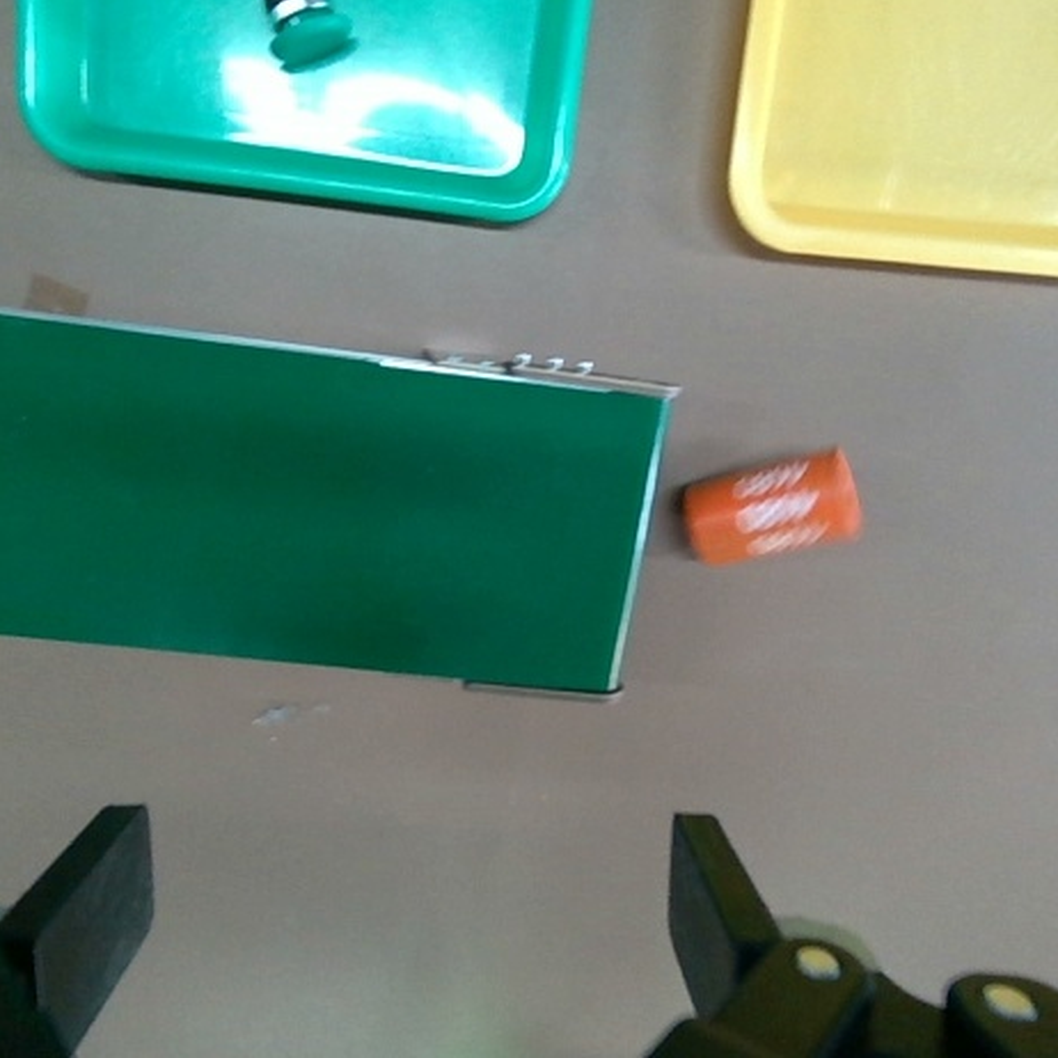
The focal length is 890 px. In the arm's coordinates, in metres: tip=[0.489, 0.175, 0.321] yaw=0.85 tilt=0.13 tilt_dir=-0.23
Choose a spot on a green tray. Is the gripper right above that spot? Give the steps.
Green tray: at (147, 72)
Where the gripper would land: (414, 515)
Error right in the image ~ -0.121 m
Error up in the image ~ 0.206 m
Image right, in the arm's axes = (cos(yaw), sin(yaw)) = (cos(0.85), sin(0.85)) = (0.660, 0.751)
Image up, in the arm's axes = (-sin(yaw), cos(yaw)) = (-0.751, 0.660)
Move = error right * image right + error up * image up = -0.121 * (0.660, 0.751) + 0.206 * (-0.751, 0.660) = (-0.235, 0.045) m
Target = tip + move = (0.489, 0.175) + (-0.235, 0.045) = (0.254, 0.220) m
Length of the move = sqrt((-0.235)**2 + 0.045**2) = 0.239 m
Lined up (within 0.02 m)? 0.239 >= 0.02, so no
